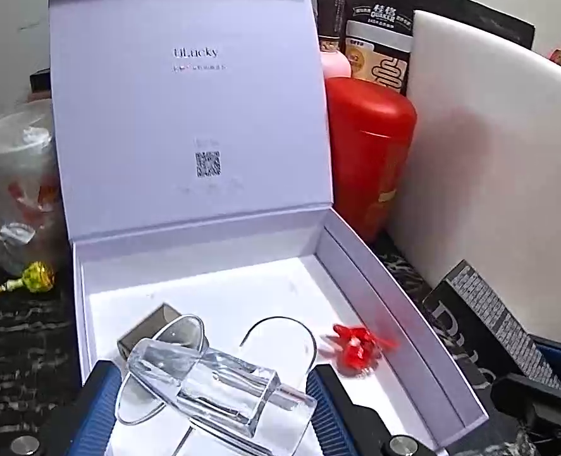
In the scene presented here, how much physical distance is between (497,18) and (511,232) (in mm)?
221

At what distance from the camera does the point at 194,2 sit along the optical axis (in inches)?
10.70

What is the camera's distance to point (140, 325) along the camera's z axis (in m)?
0.234

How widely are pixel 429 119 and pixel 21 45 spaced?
17.73 inches

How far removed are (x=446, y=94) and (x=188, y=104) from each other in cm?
22.5

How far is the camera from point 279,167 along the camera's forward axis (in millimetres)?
322

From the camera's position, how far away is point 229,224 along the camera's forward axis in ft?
1.024

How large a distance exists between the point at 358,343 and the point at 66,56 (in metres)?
0.305

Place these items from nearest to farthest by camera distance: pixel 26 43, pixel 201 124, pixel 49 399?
pixel 49 399 → pixel 201 124 → pixel 26 43

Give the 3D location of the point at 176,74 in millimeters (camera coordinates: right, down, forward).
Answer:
(-75, -119, 274)

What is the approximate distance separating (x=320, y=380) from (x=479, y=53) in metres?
0.296

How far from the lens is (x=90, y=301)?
0.281 m

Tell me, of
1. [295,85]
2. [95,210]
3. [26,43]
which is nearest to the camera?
[95,210]

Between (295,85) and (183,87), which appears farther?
(295,85)

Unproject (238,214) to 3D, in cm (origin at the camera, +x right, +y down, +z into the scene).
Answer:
(-3.3, -1.1, 31.2)

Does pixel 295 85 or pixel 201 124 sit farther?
pixel 295 85

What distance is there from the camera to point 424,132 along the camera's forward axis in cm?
35.5

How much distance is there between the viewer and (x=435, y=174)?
0.352m

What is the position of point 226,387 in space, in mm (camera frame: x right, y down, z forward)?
(-14, 44, 100)

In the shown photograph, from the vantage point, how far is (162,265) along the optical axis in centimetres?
30.6

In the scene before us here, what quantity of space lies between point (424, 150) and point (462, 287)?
0.781 ft

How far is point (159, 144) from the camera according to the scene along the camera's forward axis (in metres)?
0.276

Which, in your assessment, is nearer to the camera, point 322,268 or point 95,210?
point 95,210
